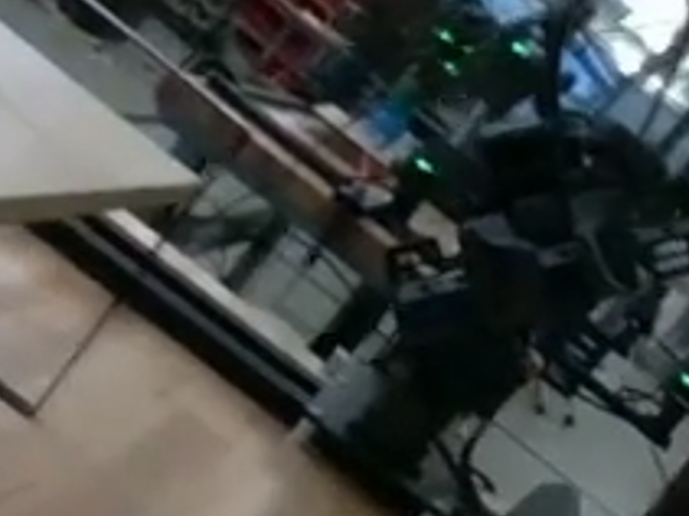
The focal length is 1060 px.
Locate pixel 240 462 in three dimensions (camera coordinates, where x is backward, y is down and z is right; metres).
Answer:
(-0.676, 0.126, -0.061)

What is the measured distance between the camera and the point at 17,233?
788 millimetres

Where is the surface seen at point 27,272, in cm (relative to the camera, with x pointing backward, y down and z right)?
(-73.6, 1.2, -19.3)

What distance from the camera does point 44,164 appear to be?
1.323 feet

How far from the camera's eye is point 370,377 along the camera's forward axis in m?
0.838

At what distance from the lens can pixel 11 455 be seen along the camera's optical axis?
528 mm

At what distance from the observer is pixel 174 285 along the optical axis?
0.840 meters

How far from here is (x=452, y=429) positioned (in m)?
0.786

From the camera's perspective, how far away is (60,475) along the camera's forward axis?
538 millimetres

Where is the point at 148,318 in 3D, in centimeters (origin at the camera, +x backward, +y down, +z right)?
(-79.4, 4.4, -13.1)

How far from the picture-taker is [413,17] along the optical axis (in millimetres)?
4736

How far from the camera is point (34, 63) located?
517 millimetres
